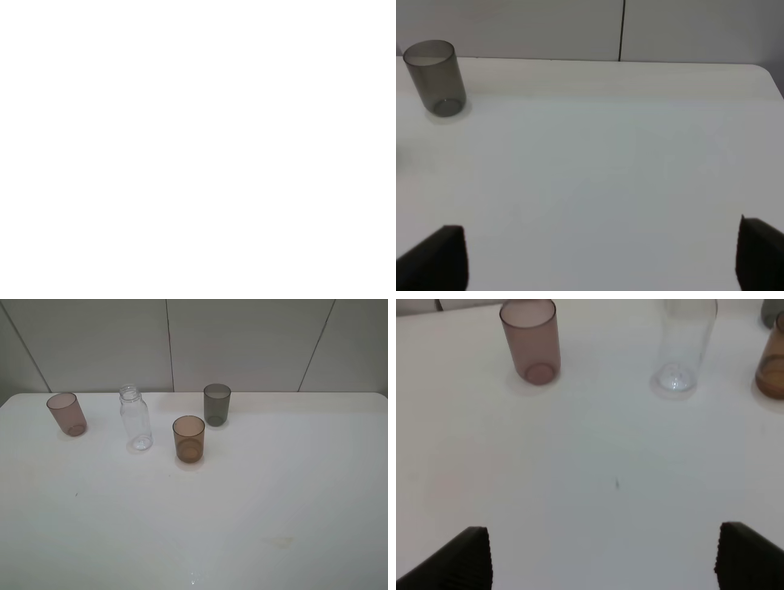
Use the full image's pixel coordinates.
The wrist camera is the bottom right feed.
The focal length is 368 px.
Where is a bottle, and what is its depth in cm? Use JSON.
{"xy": [681, 348], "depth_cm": 46.4}
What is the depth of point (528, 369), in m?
0.485
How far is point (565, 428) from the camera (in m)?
0.455
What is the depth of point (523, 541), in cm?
36.3
